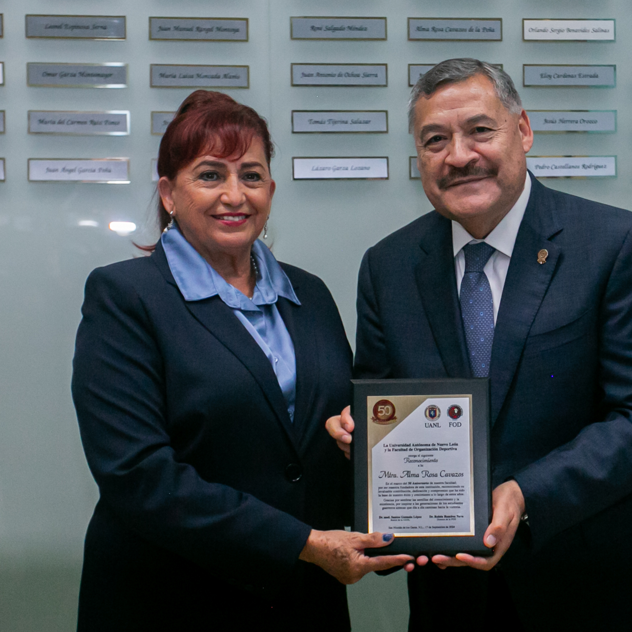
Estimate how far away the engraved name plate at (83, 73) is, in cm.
260.4
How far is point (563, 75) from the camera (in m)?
2.715
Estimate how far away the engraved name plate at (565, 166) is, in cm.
271.3
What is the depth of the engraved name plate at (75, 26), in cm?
260.2
